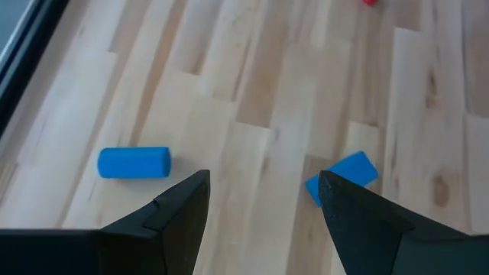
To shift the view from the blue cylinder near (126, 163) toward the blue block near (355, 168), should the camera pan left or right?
Right.

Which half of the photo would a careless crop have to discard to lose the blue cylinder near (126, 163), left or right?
Left.

